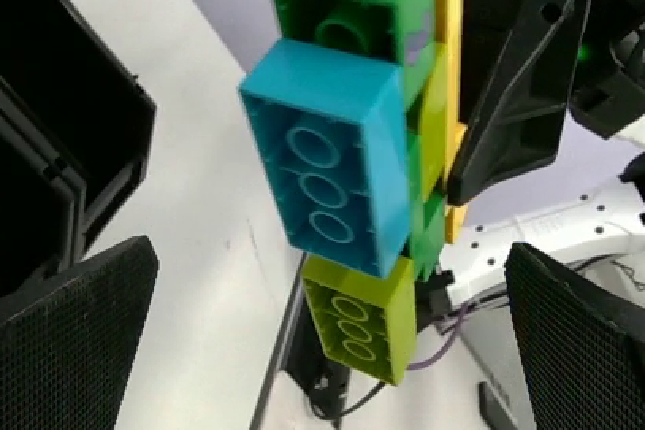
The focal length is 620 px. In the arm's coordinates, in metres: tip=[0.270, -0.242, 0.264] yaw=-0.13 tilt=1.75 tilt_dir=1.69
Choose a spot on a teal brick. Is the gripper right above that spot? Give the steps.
Teal brick: pixel (330, 167)
Going straight down, the gripper lands at: (326, 252)
Gap right in the image ≈ -0.017 m
Gap up in the image ≈ 0.005 m
Image right, in the arm's axes = (cos(yaw), sin(yaw)) = (cos(-0.13), sin(-0.13)) = (0.992, -0.130)
Image up, in the arm's axes = (-sin(yaw), cos(yaw)) = (0.130, 0.992)
Move = gap right × image right + gap up × image up = -0.017 × (0.992, -0.130) + 0.005 × (0.130, 0.992) = (-0.016, 0.007) m
Target = tip + move = (0.270, -0.242) + (-0.016, 0.007) = (0.254, -0.235) m
Distance to move = √((-0.016)² + 0.007²) = 0.017 m
Lined up (within 0.02 m)? 0.017 < 0.02, so yes
